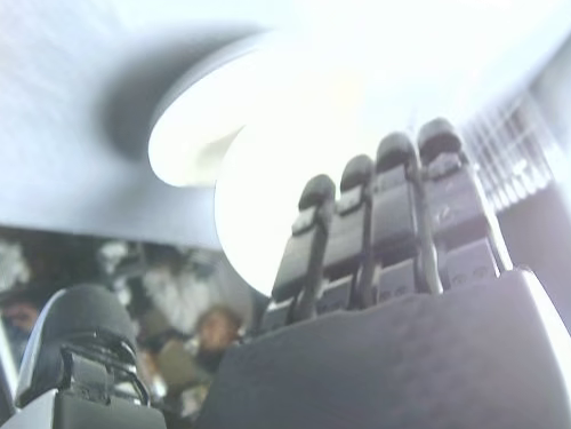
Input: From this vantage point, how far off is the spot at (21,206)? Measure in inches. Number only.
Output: 12.9
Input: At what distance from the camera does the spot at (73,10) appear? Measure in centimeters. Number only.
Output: 19.6
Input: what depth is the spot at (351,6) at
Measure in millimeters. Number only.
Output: 273
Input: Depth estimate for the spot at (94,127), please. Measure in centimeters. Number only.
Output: 27.9
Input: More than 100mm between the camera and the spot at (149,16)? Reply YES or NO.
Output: YES.
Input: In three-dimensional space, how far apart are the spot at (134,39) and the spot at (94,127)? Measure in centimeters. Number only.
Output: 8.1
